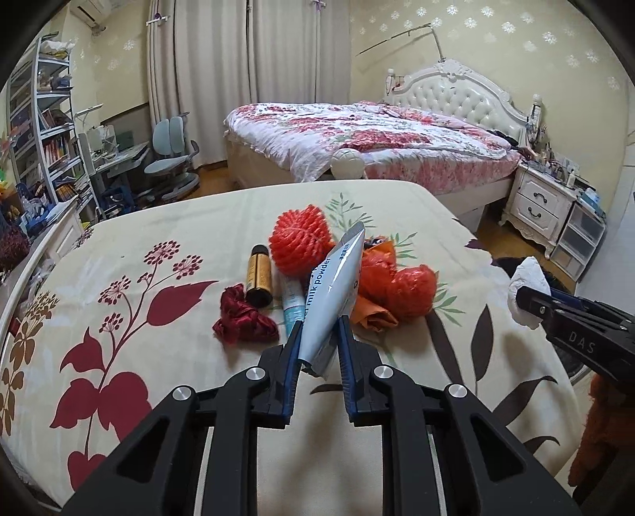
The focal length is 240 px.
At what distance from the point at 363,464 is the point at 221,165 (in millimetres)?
2991

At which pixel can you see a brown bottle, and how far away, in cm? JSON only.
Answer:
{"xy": [258, 280], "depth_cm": 20.7}

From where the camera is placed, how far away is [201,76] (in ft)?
5.809

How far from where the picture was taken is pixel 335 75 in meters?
2.457

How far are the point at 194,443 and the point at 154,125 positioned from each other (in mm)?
2871

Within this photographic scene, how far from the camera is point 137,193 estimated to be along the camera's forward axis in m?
2.061

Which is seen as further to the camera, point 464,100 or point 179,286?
point 464,100

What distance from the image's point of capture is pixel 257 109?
1578 mm

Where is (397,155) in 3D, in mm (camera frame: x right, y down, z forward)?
(261, -367, 717)

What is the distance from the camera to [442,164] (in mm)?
833

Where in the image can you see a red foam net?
[300,243]

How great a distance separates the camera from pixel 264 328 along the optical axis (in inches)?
7.03

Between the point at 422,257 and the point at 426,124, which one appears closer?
the point at 422,257

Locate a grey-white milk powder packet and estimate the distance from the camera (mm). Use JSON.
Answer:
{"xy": [333, 293], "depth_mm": 119}

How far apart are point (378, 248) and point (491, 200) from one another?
1620mm

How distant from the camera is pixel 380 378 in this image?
7.3 centimetres

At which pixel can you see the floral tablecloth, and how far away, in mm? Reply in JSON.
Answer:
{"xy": [158, 278], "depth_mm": 244}

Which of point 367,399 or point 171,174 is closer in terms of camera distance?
point 367,399

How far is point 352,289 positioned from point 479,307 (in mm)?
171

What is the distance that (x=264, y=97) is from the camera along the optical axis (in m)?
2.276

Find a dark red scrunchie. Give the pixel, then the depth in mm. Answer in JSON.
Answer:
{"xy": [244, 324], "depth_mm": 175}

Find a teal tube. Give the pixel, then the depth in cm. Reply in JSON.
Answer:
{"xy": [291, 308], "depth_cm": 20.0}

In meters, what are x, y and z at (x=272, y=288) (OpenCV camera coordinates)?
(-0.041, 0.019, 0.213)
